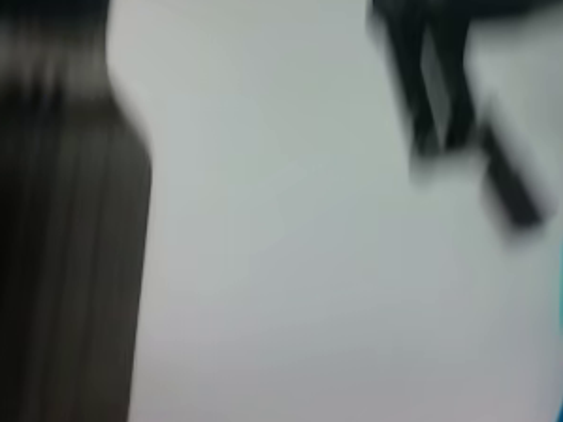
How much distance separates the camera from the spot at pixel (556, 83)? ~386 millimetres
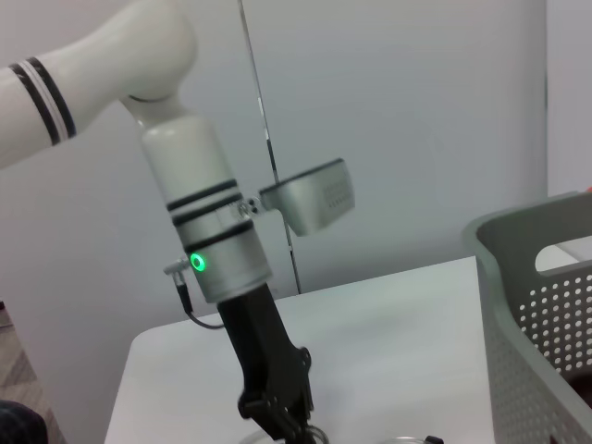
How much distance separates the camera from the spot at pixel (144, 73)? ~381 millimetres
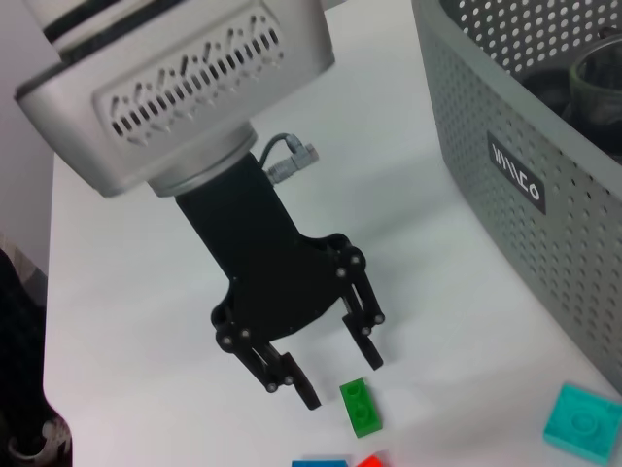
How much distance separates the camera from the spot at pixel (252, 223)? ~272 millimetres
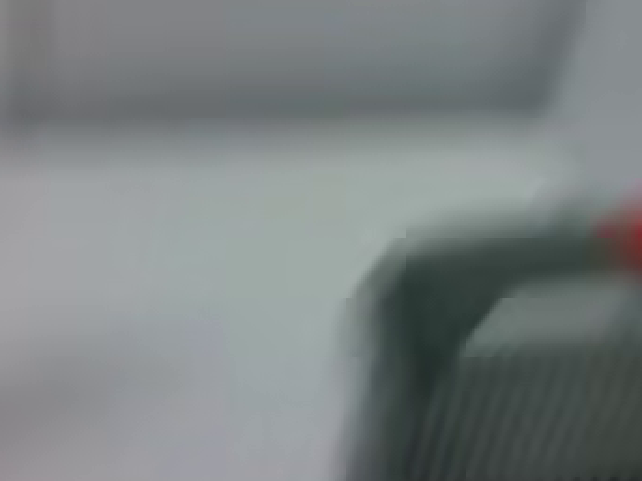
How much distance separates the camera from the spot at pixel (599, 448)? ~565 millimetres
